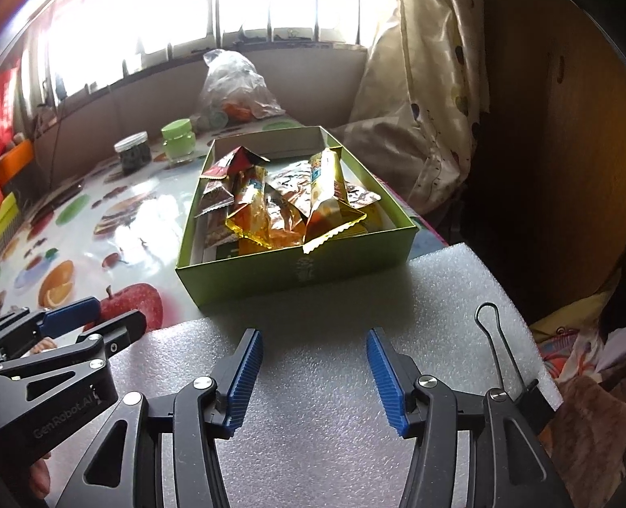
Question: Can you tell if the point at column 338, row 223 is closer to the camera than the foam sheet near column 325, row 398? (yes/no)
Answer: No

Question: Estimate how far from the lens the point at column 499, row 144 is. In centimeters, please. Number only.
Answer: 54

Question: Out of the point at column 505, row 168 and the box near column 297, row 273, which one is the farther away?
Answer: point at column 505, row 168

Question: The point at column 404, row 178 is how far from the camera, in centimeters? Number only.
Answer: 56

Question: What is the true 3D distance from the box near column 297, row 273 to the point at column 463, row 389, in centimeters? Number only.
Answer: 12

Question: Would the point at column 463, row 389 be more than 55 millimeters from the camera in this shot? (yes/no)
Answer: Yes

